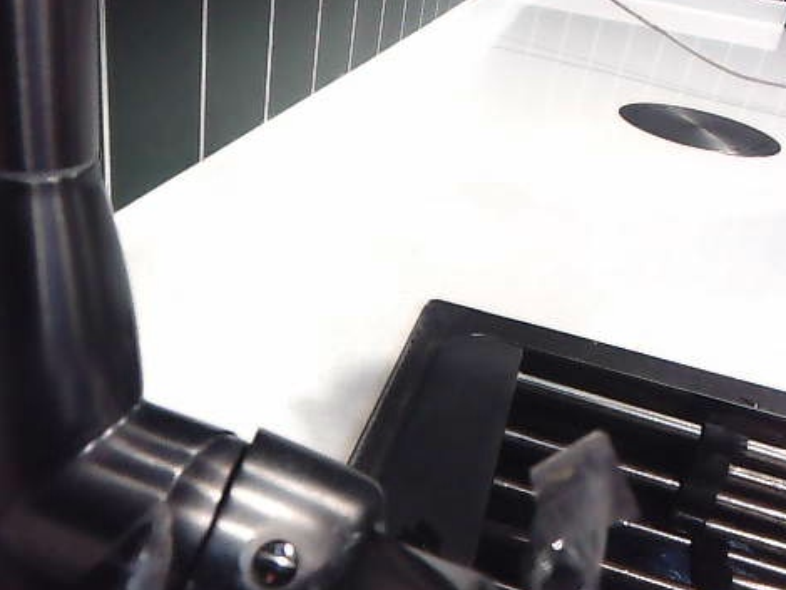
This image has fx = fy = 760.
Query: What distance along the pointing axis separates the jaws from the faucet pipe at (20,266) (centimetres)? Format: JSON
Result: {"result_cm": 4.8}
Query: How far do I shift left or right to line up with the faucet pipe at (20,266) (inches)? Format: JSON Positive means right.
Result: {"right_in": -2.3}
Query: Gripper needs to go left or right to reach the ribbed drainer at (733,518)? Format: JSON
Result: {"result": "right"}
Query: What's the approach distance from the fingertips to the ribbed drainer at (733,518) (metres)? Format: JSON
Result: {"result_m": 0.186}
